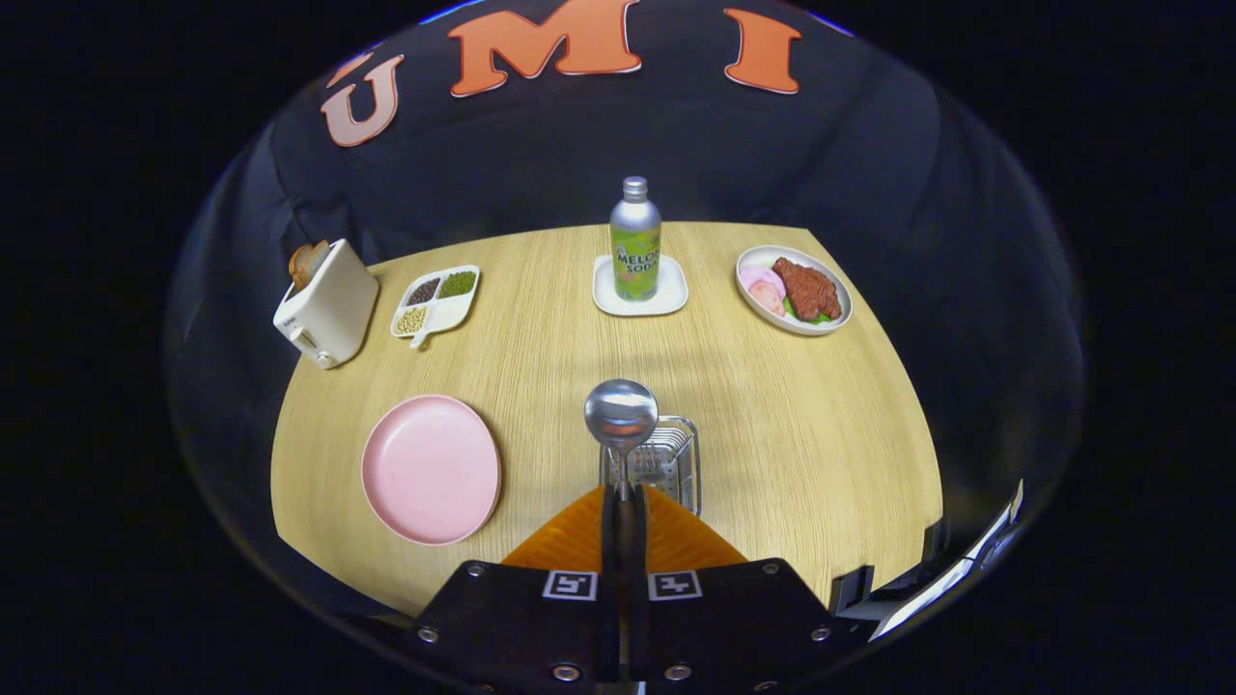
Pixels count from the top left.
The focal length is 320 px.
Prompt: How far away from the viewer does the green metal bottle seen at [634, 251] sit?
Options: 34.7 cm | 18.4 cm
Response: 34.7 cm

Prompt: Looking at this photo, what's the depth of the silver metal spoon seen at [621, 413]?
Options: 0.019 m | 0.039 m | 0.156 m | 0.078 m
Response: 0.156 m

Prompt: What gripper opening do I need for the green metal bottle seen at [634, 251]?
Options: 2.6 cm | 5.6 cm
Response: 5.6 cm

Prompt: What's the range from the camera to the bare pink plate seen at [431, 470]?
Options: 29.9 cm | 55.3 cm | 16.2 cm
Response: 29.9 cm

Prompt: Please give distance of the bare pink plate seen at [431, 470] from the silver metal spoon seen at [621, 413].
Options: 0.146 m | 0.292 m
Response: 0.292 m

